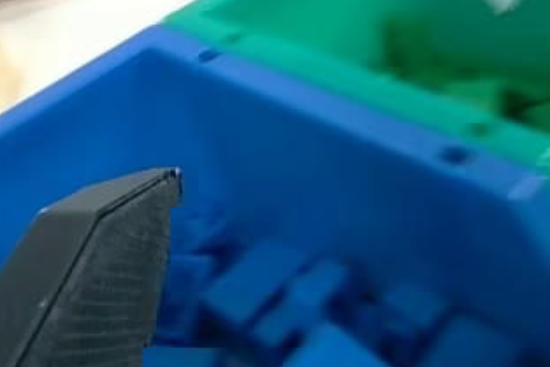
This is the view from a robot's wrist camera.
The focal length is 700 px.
I need the length of the small blue block at (306, 301). 0.032 metres
